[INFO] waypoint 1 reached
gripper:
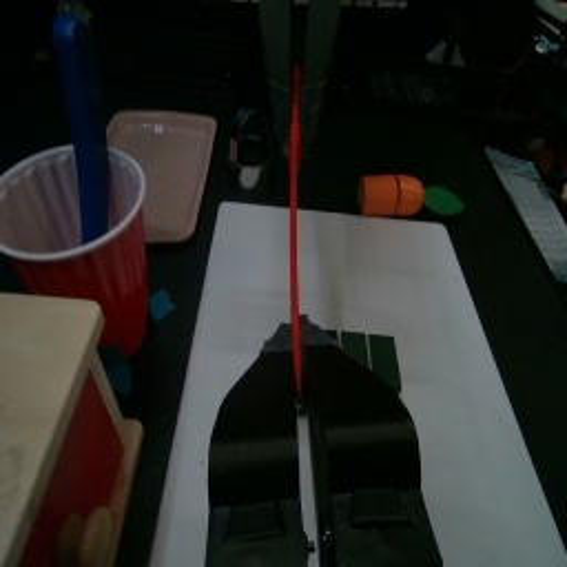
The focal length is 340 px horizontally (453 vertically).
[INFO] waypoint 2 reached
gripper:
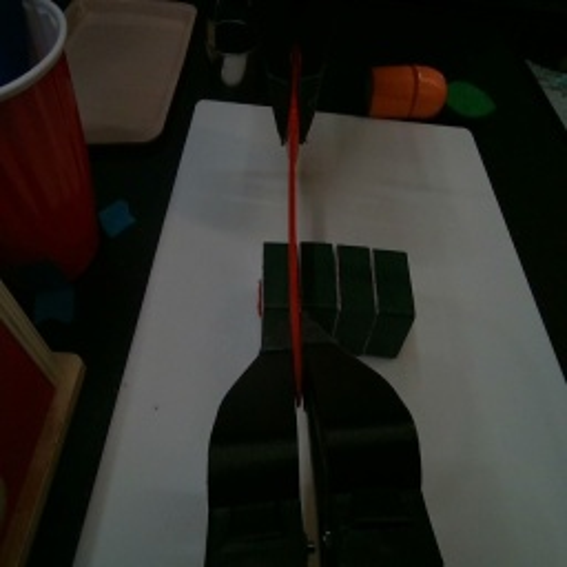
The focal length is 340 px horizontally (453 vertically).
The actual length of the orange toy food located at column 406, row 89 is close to 8 cm.
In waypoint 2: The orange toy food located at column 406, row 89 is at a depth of 33 cm.
